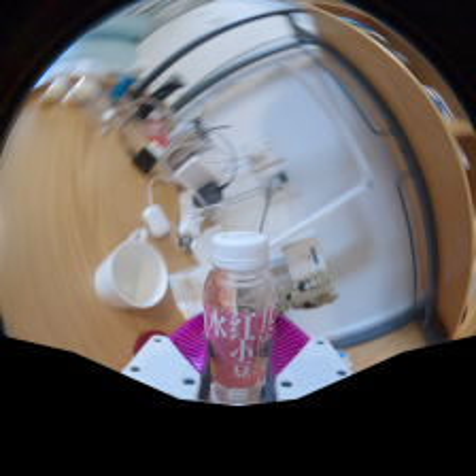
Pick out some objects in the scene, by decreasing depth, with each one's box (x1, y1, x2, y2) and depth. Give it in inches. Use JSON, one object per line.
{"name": "small printed box", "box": [283, 238, 327, 280], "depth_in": 15.2}
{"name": "black power adapter", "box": [193, 183, 223, 208], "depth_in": 14.9}
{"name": "white computer mouse", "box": [142, 204, 170, 238], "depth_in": 12.1}
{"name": "white mug", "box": [96, 227, 168, 308], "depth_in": 9.0}
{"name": "dark red round object", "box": [134, 332, 166, 355], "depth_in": 8.8}

